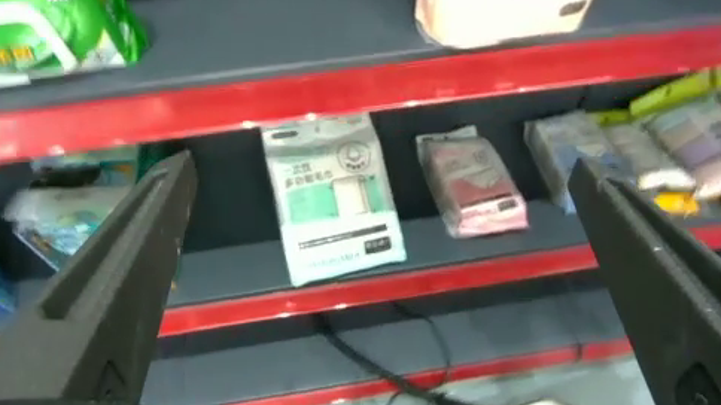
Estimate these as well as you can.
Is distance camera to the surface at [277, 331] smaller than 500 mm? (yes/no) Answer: no
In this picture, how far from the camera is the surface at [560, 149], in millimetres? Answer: approximately 848 mm
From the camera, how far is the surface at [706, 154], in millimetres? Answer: approximately 826 mm
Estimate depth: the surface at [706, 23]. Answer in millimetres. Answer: approximately 436 mm
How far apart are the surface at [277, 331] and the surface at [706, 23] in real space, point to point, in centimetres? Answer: approximately 90.9 cm
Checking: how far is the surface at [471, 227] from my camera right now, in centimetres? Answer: approximately 76.2 cm
